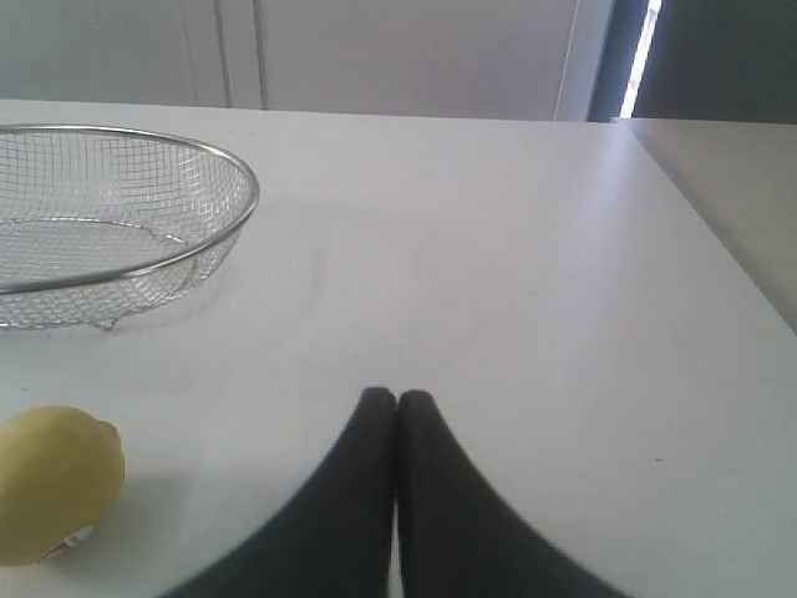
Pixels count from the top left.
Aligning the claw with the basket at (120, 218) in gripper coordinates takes 21.2 centimetres to the left and 5.7 centimetres down.
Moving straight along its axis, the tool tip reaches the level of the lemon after 10.2 centimetres.
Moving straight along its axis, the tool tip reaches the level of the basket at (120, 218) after 36.9 centimetres.
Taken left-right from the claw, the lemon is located 12.9 centimetres to the left.
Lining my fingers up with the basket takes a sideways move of 21.2 centimetres to the left.
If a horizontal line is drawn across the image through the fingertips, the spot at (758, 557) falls below it.
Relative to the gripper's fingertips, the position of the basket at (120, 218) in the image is higher.
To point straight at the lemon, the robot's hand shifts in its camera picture down.
